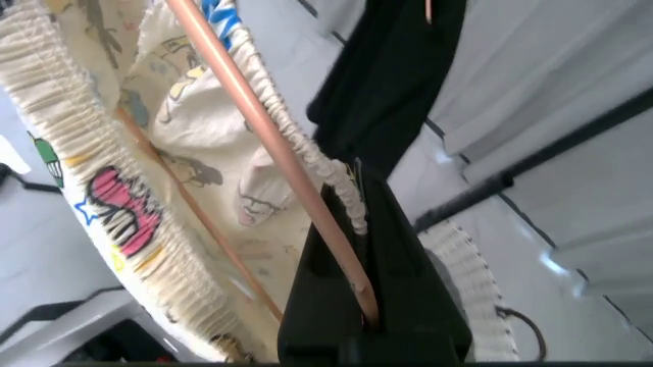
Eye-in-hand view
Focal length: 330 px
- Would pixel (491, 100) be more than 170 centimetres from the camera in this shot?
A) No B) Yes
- A
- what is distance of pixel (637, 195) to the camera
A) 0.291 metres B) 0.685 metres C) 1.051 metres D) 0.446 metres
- C
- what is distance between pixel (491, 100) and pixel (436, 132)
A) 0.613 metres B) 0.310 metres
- B
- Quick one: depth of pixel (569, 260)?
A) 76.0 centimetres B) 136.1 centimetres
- B
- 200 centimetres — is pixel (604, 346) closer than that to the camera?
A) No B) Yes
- B
